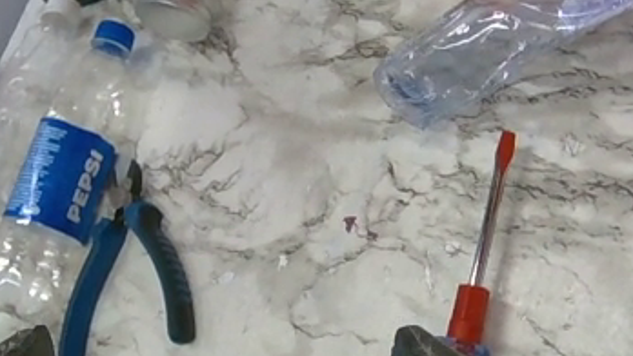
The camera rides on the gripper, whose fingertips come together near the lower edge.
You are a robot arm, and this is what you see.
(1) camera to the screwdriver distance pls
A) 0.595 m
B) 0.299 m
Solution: B
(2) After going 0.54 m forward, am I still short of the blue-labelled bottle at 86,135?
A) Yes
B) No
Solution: B
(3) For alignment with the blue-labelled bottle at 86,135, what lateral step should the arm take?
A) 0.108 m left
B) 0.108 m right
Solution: A
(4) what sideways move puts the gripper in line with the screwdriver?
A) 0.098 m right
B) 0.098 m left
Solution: A
